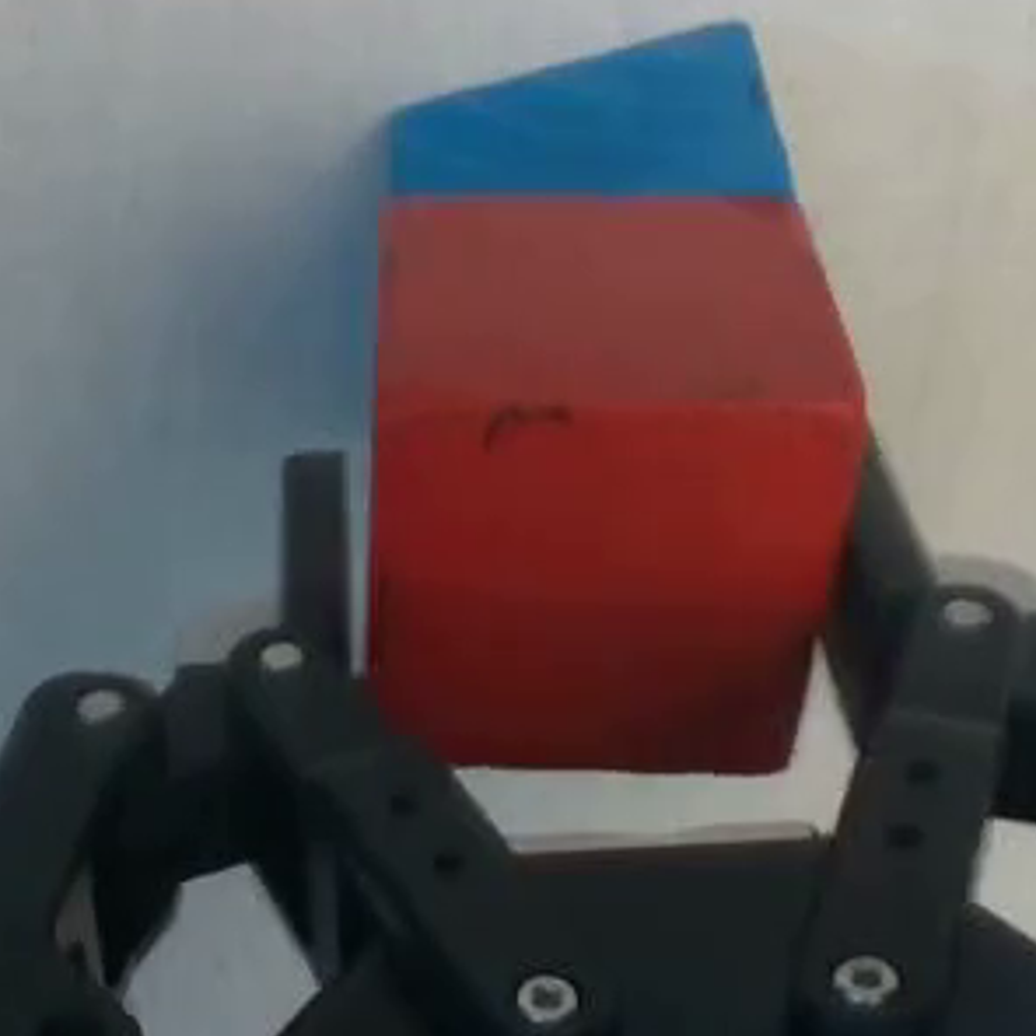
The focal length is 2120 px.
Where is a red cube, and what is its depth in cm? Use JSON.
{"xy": [621, 407], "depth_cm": 18.5}
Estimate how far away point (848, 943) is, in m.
0.14
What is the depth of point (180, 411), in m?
0.32
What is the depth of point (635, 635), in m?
0.20
